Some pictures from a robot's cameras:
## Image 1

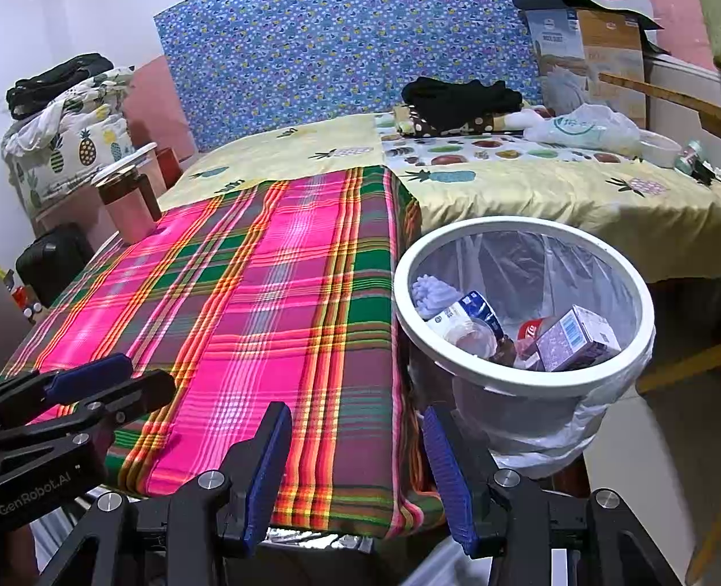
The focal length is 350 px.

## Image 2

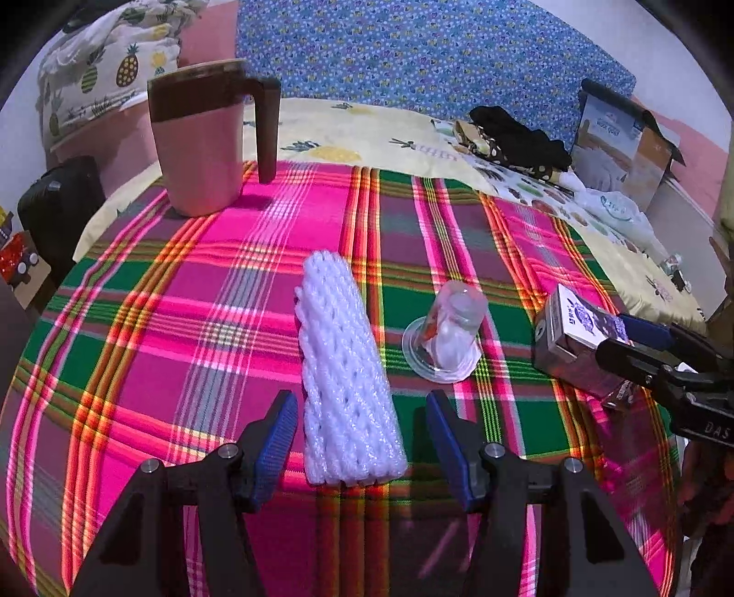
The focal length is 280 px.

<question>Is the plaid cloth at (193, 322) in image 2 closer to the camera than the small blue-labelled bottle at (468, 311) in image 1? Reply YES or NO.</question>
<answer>YES</answer>
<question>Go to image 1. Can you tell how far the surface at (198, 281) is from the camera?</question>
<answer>~38.6 centimetres</answer>
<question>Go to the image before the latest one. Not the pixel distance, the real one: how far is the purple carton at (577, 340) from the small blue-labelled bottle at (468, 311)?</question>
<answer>~9.5 centimetres</answer>
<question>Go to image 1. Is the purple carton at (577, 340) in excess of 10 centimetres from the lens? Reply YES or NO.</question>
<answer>YES</answer>
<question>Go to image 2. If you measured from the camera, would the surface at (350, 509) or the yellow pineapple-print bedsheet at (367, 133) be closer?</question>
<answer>the surface at (350, 509)</answer>
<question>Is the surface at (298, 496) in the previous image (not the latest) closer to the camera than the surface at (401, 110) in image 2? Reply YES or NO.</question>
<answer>YES</answer>
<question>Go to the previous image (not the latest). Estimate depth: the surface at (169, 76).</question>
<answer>~127.4 centimetres</answer>
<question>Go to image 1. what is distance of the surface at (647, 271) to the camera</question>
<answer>~59.0 centimetres</answer>
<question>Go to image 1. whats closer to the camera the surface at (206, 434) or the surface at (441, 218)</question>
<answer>the surface at (206, 434)</answer>
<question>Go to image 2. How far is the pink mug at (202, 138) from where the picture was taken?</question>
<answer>~15.1 centimetres</answer>
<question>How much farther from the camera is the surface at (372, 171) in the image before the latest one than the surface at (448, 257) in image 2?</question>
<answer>35.0 centimetres</answer>
